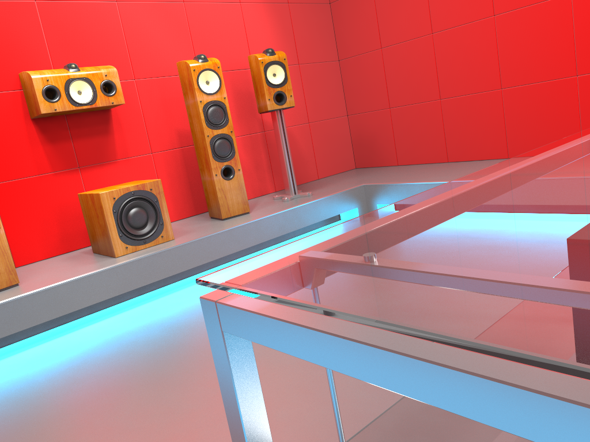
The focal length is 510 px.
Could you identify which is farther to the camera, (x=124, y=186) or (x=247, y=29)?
(x=247, y=29)

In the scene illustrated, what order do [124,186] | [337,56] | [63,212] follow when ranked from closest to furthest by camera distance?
[124,186] → [63,212] → [337,56]

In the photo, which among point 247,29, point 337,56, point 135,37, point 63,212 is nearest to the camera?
point 63,212

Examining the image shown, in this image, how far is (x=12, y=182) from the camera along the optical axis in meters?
2.96

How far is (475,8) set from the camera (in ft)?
11.9

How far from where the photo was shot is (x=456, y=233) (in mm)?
396

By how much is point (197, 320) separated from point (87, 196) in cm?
106

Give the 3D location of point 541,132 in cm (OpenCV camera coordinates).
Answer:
(169, -61, 350)

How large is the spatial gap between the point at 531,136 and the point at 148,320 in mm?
2807

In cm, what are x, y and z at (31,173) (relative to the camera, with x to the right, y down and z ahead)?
(-156, -28, 303)

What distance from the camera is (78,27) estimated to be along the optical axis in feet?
10.4

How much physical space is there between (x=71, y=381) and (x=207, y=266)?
1.31 m

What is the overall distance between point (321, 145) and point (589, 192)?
164 inches

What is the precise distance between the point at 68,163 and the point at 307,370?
7.35 feet

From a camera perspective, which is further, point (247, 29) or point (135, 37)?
point (247, 29)

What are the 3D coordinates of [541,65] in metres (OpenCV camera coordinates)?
(1.64, -1.03, 3.39)

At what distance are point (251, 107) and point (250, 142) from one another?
0.27m

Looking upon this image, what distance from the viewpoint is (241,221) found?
317cm

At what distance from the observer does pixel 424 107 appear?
413 cm

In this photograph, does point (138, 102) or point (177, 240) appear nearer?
point (177, 240)

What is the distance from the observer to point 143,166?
348 cm

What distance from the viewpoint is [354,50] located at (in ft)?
14.8

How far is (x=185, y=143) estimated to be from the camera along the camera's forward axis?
368 centimetres
